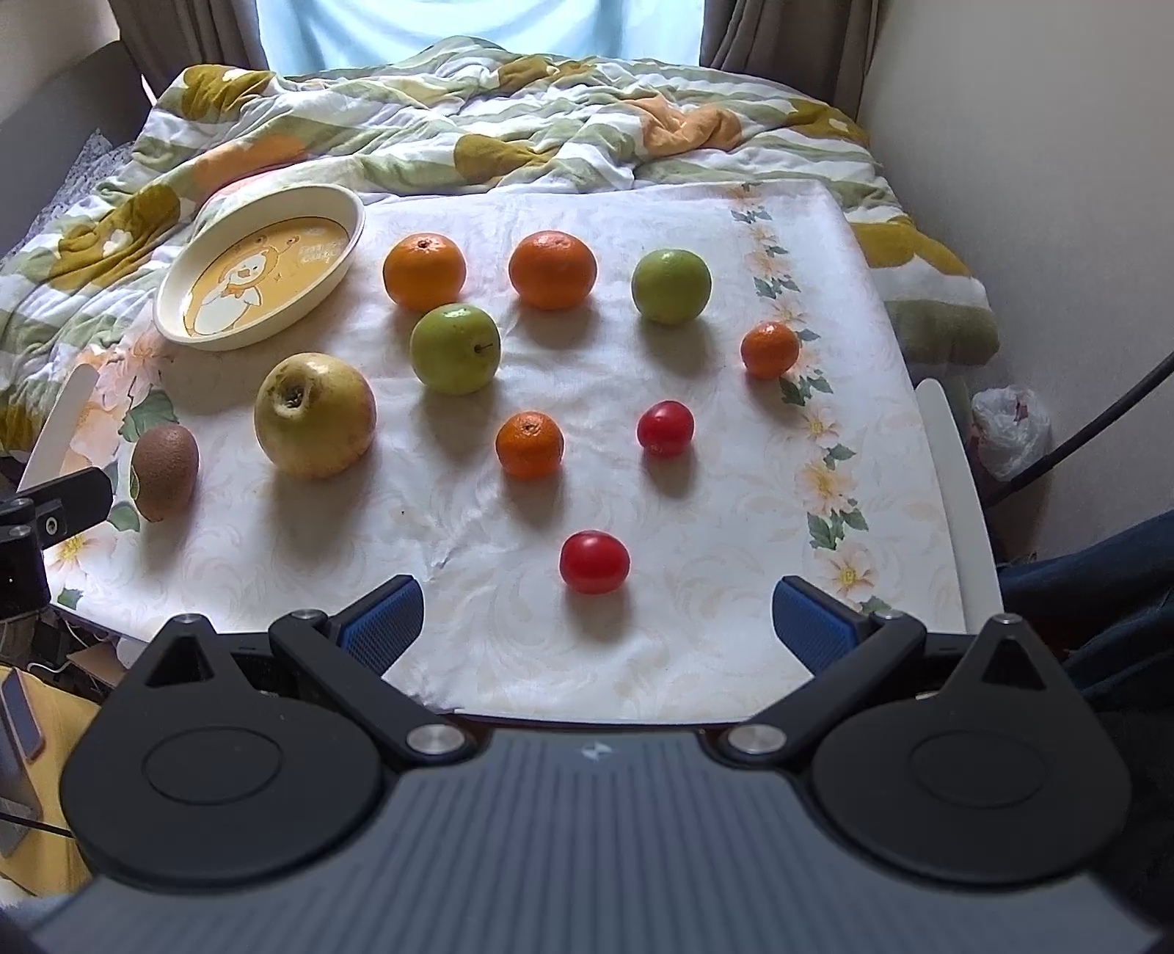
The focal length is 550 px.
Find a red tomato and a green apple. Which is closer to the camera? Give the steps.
Red tomato: at (593, 561), depth ≈ 24.7 cm
Green apple: at (454, 346), depth ≈ 29.0 cm
Compare the depths: 24.7 < 29.0
Closer: red tomato
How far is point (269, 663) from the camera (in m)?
0.076
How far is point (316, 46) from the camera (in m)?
1.150
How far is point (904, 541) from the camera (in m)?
0.268
